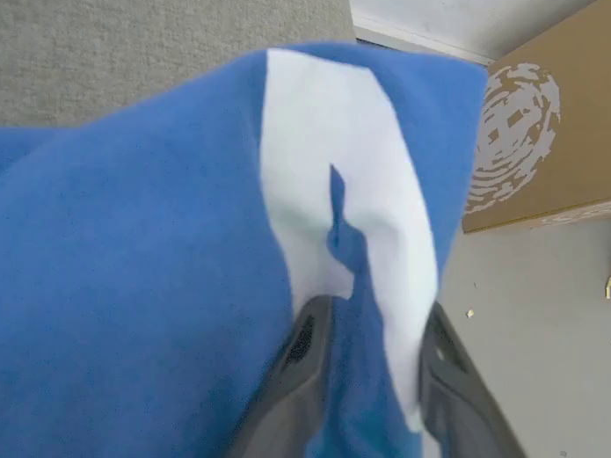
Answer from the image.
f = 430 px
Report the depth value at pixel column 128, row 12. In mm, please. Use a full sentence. The picture puts pixel column 128, row 12 at a depth of 153 mm.
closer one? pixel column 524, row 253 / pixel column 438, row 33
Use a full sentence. Between pixel column 524, row 253 and pixel column 438, row 33, the one that comes first in depth is pixel column 438, row 33.
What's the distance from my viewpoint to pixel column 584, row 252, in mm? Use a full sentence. Pixel column 584, row 252 is at a depth of 806 mm.
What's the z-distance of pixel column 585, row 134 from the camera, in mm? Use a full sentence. From the viewpoint of this photo, pixel column 585, row 134 is 488 mm away.
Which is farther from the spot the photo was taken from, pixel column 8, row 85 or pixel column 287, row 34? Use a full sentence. Comparing pixel column 287, row 34 and pixel column 8, row 85, the more distant object is pixel column 287, row 34.
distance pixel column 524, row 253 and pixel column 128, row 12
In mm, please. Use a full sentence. Pixel column 128, row 12 lies at a distance from pixel column 524, row 253 of about 745 mm.
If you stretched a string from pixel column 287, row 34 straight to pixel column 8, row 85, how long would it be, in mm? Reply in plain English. Straight-line distance, pixel column 287, row 34 to pixel column 8, row 85: 100 mm.
